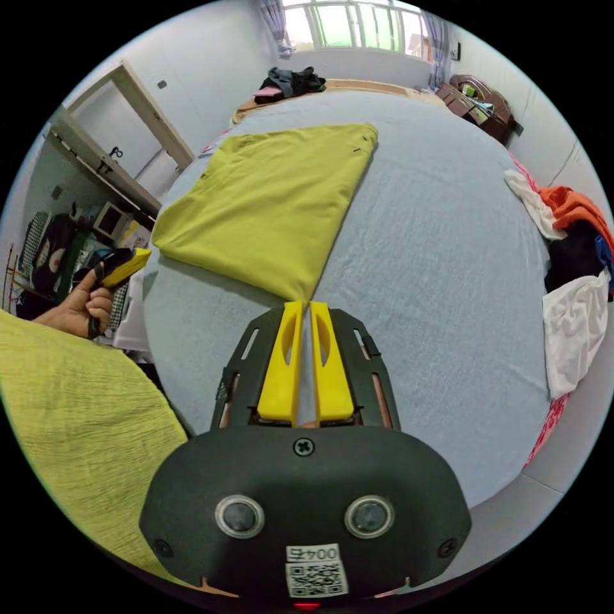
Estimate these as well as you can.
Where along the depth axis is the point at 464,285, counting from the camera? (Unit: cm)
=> 25.2
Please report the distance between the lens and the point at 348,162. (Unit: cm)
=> 32.1
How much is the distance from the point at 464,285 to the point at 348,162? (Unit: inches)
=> 14.2
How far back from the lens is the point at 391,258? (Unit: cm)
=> 28.6
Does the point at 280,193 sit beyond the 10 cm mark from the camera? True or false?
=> True
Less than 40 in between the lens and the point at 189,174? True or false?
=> True
